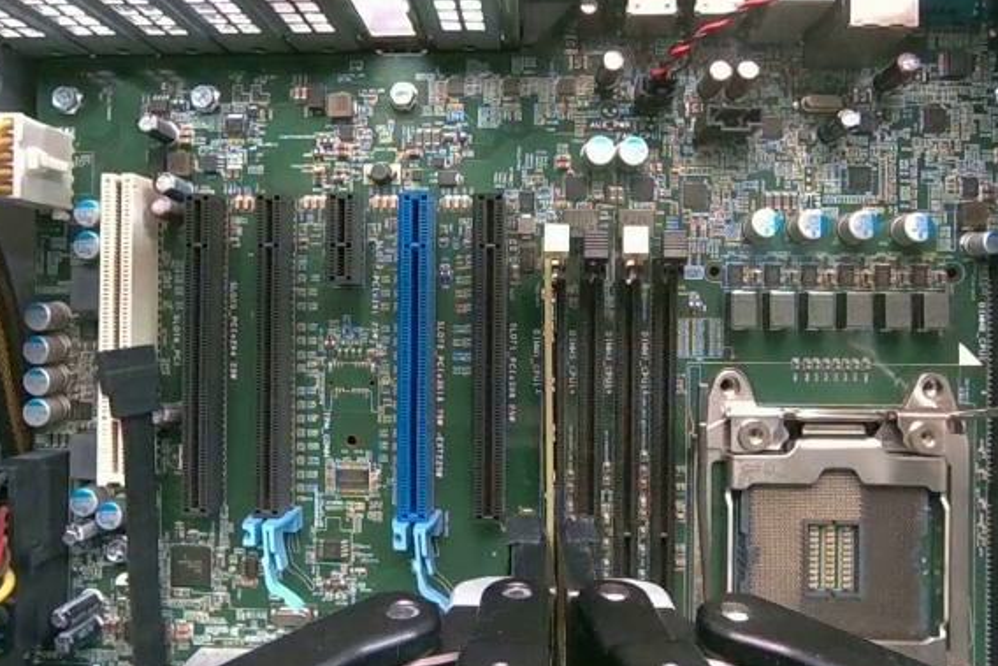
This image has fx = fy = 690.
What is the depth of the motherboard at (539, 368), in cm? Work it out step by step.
True span: about 26.8 cm
Endpoints: (59, 386), (993, 352)
Apparent span = sqrt((993 - 59)^2 + (386 - 352)^2) = 935 px
Depth = focal length * true span / apparent span = 690 * 26.8 / 935 = 19.8 cm
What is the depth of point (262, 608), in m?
0.20
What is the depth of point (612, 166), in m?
0.20
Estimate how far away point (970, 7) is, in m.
0.19
